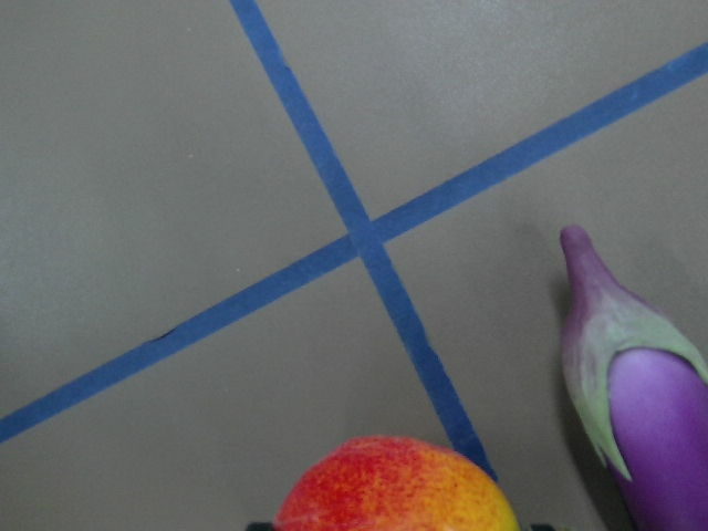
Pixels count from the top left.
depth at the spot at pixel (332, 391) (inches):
7.8
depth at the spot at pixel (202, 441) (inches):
8.2
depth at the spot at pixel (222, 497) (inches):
8.0
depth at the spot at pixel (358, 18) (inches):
8.2
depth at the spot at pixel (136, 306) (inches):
8.6
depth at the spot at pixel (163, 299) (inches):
8.5
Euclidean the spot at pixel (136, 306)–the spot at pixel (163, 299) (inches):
0.5
